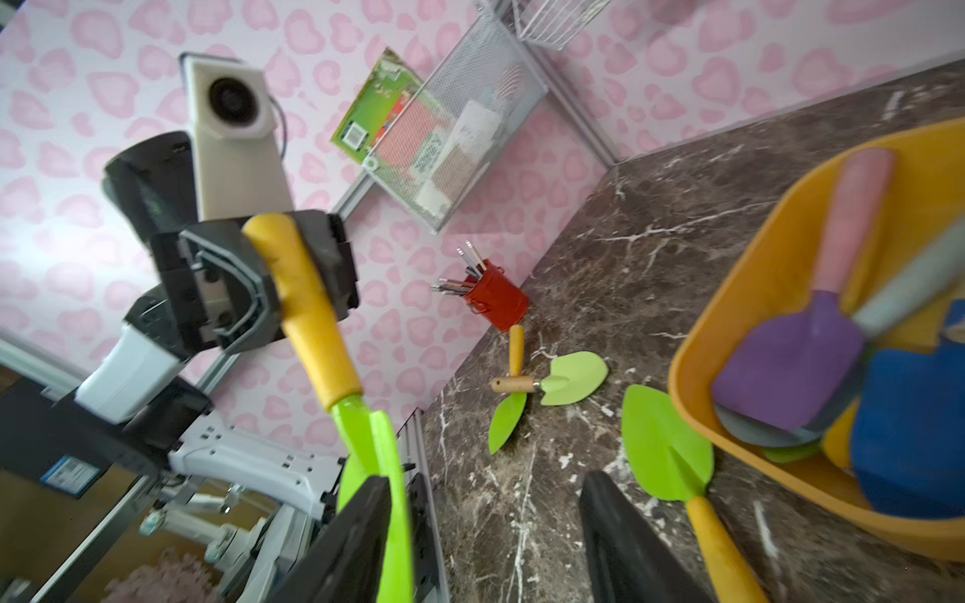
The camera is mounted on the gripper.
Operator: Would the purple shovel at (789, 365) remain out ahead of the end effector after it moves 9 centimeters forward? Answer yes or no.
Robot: Yes.
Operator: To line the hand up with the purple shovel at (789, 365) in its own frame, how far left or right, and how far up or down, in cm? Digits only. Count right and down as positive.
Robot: 21.7, 5.5
